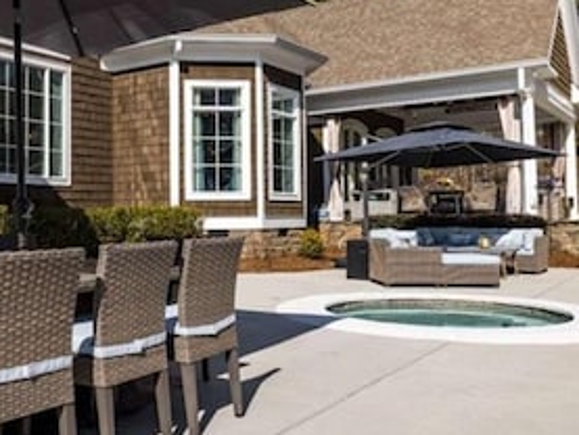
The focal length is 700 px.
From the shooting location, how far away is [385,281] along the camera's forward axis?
10.1 meters

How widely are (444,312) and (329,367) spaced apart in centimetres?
379

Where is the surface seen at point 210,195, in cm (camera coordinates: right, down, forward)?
(-140, -38, 1199)

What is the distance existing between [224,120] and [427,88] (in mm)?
4865

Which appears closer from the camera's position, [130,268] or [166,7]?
[130,268]

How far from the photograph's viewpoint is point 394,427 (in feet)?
12.2

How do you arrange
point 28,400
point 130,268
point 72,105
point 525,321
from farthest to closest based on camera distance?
point 72,105 → point 525,321 → point 130,268 → point 28,400

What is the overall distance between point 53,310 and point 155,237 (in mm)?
7951

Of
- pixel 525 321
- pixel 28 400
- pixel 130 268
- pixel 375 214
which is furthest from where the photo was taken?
pixel 375 214

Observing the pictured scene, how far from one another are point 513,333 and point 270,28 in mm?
9621

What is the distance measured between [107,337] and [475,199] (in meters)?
27.8

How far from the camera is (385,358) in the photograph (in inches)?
209

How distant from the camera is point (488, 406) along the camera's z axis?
13.7 ft

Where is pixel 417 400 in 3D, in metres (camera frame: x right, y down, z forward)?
(0.71, 1.05, 4.24)

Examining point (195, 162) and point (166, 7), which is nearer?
point (166, 7)

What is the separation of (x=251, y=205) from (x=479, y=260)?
3.90 meters

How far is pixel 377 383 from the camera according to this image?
458 cm

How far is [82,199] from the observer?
1112 cm

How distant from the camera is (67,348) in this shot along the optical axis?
104 inches

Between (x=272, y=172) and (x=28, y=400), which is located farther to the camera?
(x=272, y=172)

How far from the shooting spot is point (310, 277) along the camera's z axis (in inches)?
441

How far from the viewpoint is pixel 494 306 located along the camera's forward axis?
832 centimetres

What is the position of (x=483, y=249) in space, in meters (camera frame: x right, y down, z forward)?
(3.04, 0.51, 11.89)
